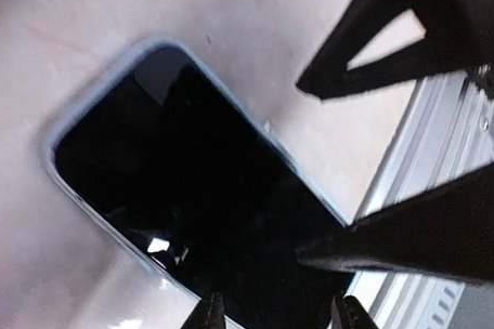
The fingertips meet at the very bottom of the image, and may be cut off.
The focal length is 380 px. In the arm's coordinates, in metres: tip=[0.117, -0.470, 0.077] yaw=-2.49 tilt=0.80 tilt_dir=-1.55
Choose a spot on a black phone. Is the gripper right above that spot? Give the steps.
Black phone: at (165, 156)
Going straight down, the gripper lands at: (195, 270)
Error right in the image ≈ -0.012 m
Error up in the image ≈ 0.047 m
Image right, in the arm's axes = (cos(yaw), sin(yaw)) = (cos(-2.49), sin(-2.49)) = (-0.795, -0.606)
Image up, in the arm's axes = (-sin(yaw), cos(yaw)) = (0.606, -0.795)
Move = error right × image right + error up × image up = -0.012 × (-0.795, -0.606) + 0.047 × (0.606, -0.795) = (0.038, -0.030) m
Goal = tip + move = (0.117, -0.470) + (0.038, -0.030) = (0.155, -0.500) m
Length of the move = √(0.038² + (-0.030)²) = 0.048 m
Lined up (within 0.02 m)? 0.048 ≥ 0.02, so no
